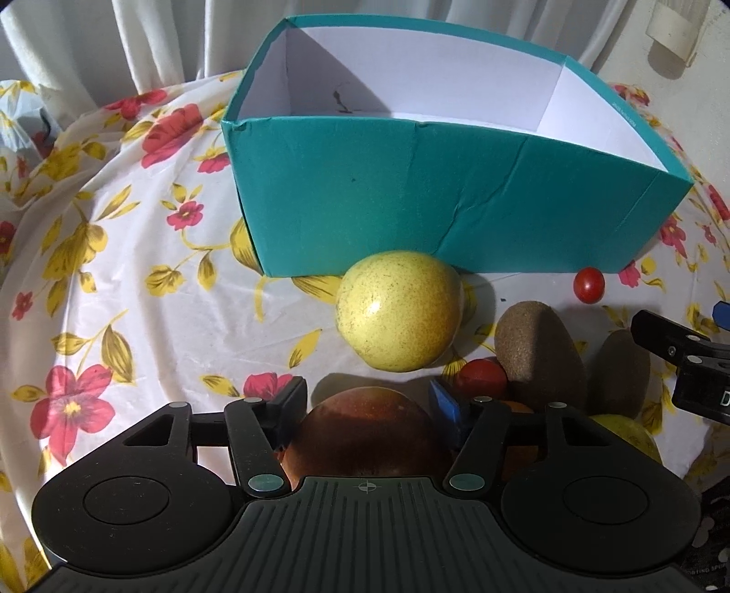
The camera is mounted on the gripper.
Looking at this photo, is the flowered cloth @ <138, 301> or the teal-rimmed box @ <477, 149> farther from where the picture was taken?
the flowered cloth
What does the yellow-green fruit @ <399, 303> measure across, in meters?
0.058 m
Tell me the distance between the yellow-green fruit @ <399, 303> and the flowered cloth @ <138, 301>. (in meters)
0.171 m
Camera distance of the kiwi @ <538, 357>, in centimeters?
15.4 cm
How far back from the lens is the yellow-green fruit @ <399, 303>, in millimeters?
141 mm
